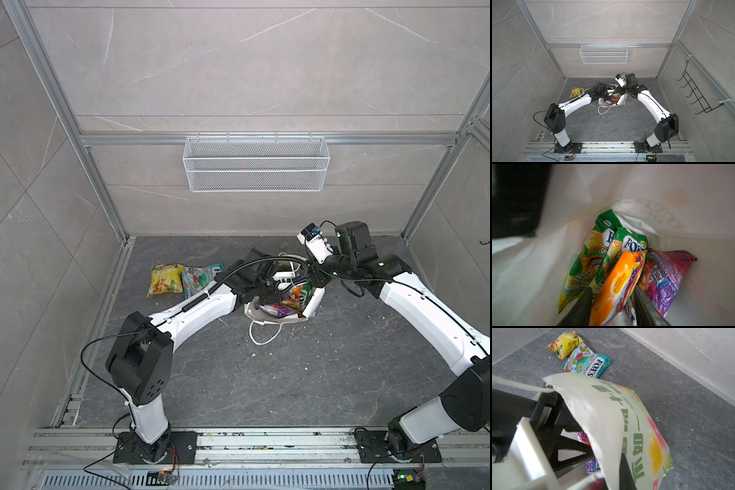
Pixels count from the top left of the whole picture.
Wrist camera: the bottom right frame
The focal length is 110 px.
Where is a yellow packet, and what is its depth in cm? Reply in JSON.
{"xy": [565, 343], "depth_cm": 42.3}
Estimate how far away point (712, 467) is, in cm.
29.6
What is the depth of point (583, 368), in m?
0.398
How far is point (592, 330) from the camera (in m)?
0.527
